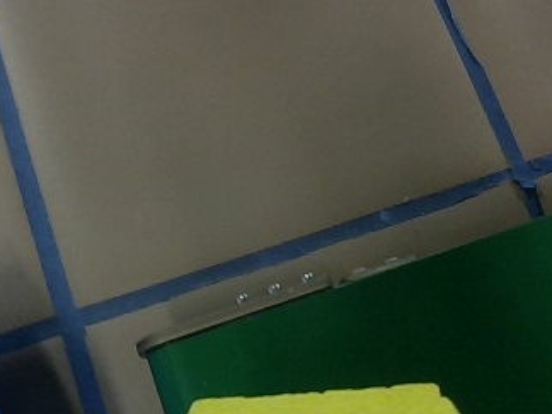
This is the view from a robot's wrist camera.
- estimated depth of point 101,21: 0.431 meters.
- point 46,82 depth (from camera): 0.416 meters.
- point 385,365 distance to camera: 0.308 meters.
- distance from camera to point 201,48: 0.429 meters.
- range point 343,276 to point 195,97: 0.122 meters.
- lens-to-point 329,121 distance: 0.418 meters.
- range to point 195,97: 0.418 meters.
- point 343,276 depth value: 0.390 meters.
